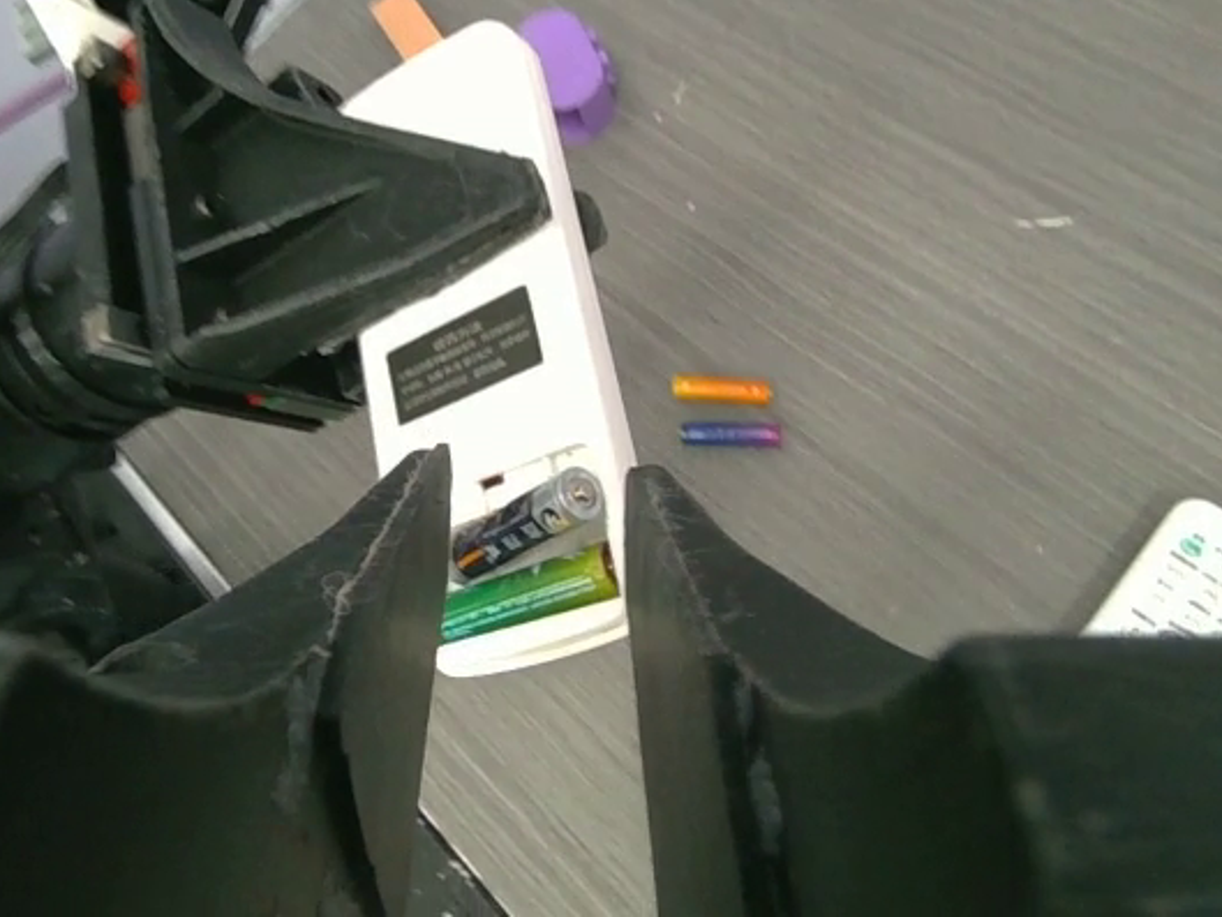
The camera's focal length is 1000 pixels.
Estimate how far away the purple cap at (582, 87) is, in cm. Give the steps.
Actual span ≈ 6.9 cm
Endpoints: (550, 9), (600, 131)
Apparent span = sqrt((600 - 550)^2 + (131 - 9)^2) = 132 px
Distance from the camera = focal length * actual span / apparent span = 1000 * 6.9 / 132 = 52.3 cm
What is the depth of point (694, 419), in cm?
45.3
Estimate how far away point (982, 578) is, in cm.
39.9
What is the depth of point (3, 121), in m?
0.604
